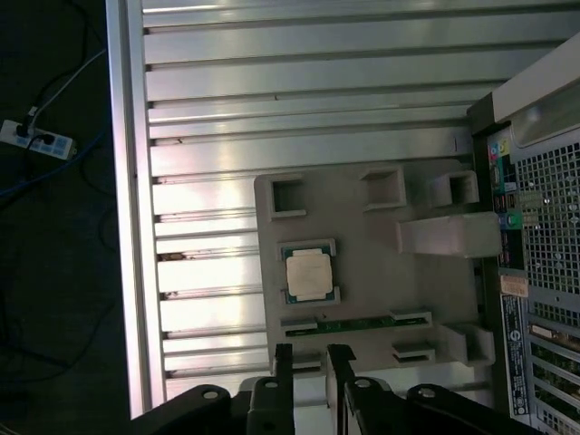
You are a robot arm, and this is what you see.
1. what is distance between the case @ <545, 272> and pixel <282, 317>
In mm, please. Reply in plain English.
The segment joining the case @ <545, 272> and pixel <282, 317> has a length of 235 millimetres.
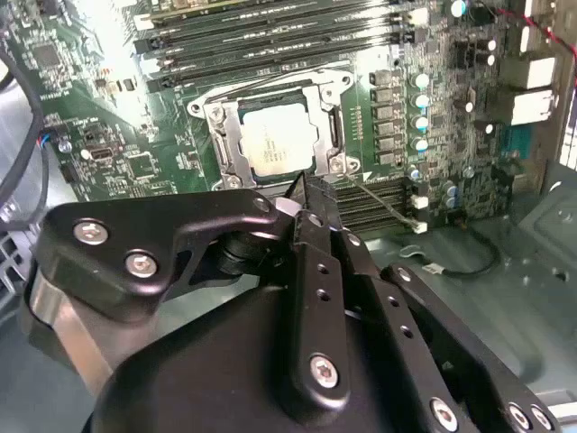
2. what is distance between the cpu @ <276, 142> and pixel <560, 235>
In mm, please. Reply in plain English.
The segment joining the cpu @ <276, 142> and pixel <560, 235> has a length of 171 millimetres.
